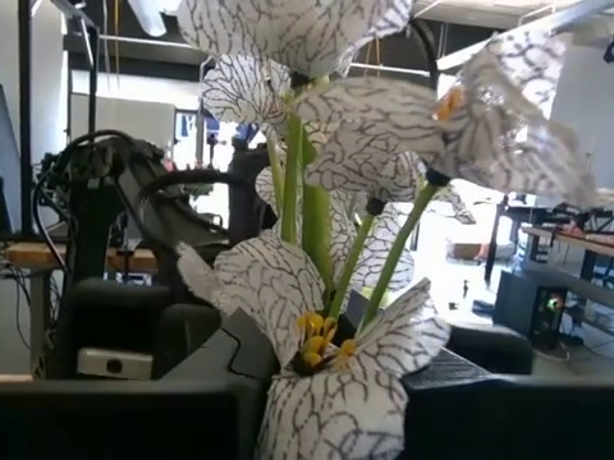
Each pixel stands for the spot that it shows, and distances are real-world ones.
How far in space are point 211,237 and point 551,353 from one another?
137.89 inches

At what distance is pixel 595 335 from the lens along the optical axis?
3353mm

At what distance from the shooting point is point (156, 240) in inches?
12.88

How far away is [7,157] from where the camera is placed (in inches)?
156.57

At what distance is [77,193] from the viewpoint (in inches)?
16.95

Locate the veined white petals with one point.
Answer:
[311,294]

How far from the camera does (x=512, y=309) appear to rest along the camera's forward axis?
3.459m

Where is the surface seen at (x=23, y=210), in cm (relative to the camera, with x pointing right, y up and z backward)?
(-116.4, 8.1, -159.5)

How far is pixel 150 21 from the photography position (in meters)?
3.954

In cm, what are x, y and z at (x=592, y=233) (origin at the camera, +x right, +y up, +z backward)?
(224.6, -2.5, -346.9)

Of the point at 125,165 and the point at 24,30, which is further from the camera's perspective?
the point at 24,30

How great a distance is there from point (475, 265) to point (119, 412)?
17.475 ft

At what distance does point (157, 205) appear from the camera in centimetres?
34.7

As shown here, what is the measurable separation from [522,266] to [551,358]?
0.842 m

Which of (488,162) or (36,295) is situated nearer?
(488,162)

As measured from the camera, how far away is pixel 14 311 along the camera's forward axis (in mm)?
2762

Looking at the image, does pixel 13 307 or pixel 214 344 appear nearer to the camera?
pixel 214 344

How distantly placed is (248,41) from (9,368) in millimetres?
2648
